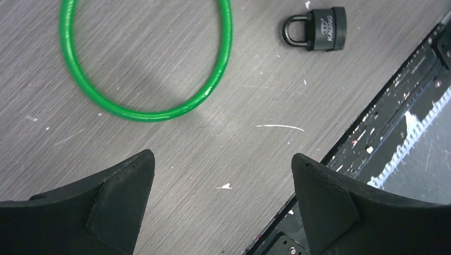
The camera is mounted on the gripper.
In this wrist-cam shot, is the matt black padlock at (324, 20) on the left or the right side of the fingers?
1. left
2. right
2.
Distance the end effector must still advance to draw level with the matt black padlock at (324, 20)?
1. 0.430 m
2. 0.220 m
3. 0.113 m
2.
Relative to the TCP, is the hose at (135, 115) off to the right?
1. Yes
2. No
2.
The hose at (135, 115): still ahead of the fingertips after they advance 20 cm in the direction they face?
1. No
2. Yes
1.
